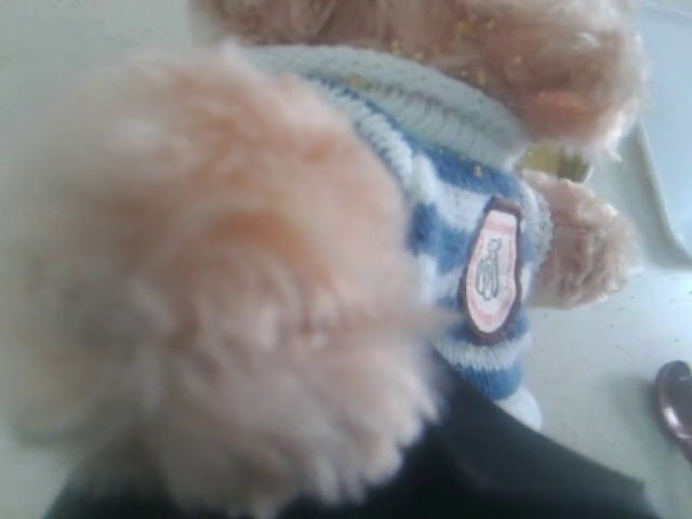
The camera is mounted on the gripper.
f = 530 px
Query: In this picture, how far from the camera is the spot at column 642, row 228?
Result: Roughly 444 mm from the viewpoint.
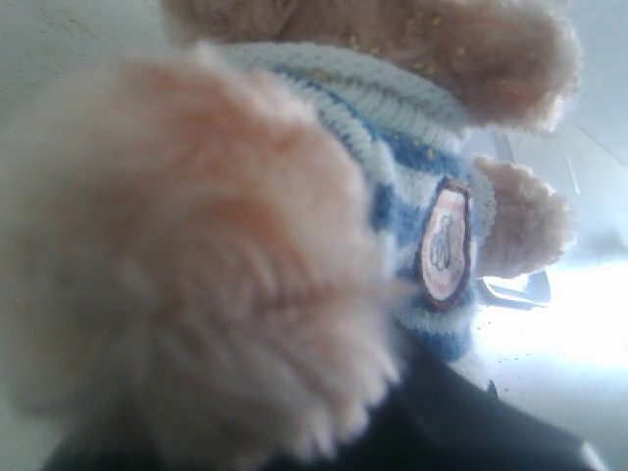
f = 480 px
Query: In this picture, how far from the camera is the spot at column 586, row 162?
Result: Roughly 1132 mm from the viewpoint.
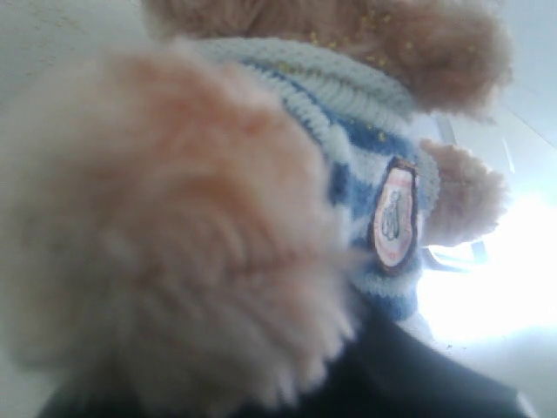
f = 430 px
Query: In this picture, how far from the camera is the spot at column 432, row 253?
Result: Roughly 513 mm from the viewpoint.
